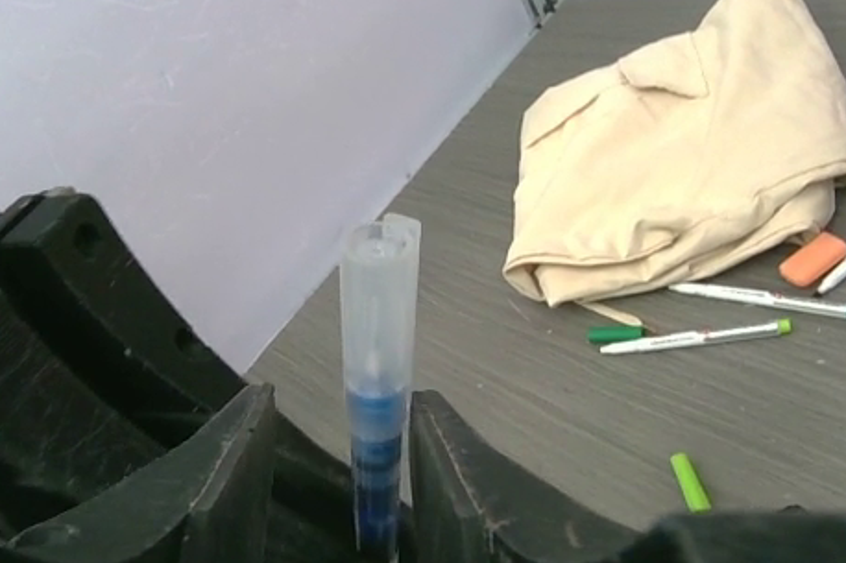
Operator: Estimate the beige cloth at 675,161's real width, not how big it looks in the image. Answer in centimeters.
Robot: about 28.3cm
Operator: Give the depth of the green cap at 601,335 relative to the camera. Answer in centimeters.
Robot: about 56.2cm
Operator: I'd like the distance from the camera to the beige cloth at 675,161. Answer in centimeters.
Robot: about 58.3cm
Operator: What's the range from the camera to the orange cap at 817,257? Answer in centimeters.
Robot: about 49.2cm
